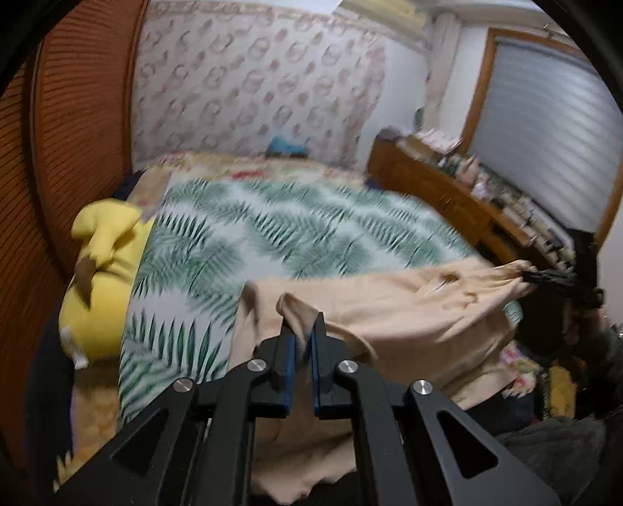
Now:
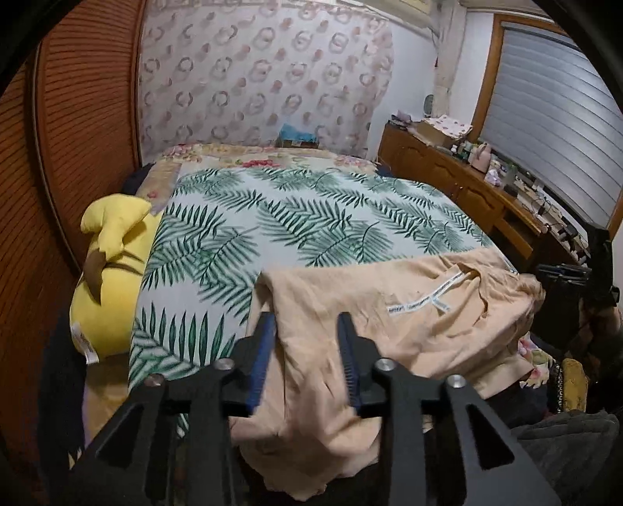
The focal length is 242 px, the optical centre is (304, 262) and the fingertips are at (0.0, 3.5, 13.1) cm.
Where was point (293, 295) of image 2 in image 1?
[277, 306]
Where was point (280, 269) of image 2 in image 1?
[265, 281]
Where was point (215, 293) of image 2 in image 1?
[202, 303]
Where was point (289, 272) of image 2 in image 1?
[273, 284]
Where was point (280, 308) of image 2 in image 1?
[264, 318]
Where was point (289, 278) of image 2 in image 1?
[273, 289]
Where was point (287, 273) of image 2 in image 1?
[271, 284]
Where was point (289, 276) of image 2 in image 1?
[273, 287]
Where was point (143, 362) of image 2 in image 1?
[133, 367]
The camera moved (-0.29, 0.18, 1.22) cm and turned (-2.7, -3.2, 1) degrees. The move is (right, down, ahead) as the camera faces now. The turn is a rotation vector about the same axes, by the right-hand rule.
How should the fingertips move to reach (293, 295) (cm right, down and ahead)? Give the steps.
Match in image 1: (277, 306)
Lens distortion: small
Corrected for the turn = (277, 306) rotated by (2.7, 3.2, -1) degrees = (291, 294)
Parallax in x = 291 - 293 = -2 px, too small to triangulate
Depth ≈ 24.6 cm
Right of the camera = (x - centre x) · depth / focal length = (293 - 304) · 24.6 / 242 = -1.1 cm
Down from the camera = (y - centre y) · depth / focal length = (295 - 262) · 24.6 / 242 = 3.4 cm
Offset = (right, down, depth) - fingertips = (-1.1, 3.4, 24.6) - (0.0, 3.5, 13.1) = (-1.1, -0.1, 11.5) cm
Between the fingers? no
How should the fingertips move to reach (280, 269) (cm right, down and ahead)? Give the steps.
Match in image 1: (265, 281)
Lens distortion: small
Corrected for the turn = (265, 281) rotated by (2.7, 3.2, -1) degrees = (279, 270)
Parallax in x = 279 - 280 = -1 px, too small to triangulate
Depth ≈ 26.5 cm
Right of the camera = (x - centre x) · depth / focal length = (280 - 304) · 26.5 / 242 = -2.6 cm
Down from the camera = (y - centre y) · depth / focal length = (269 - 262) · 26.5 / 242 = 0.8 cm
Offset = (right, down, depth) - fingertips = (-2.6, 0.8, 26.5) - (0.0, 3.5, 13.1) = (-2.6, -2.7, 13.4) cm
Between the fingers? no
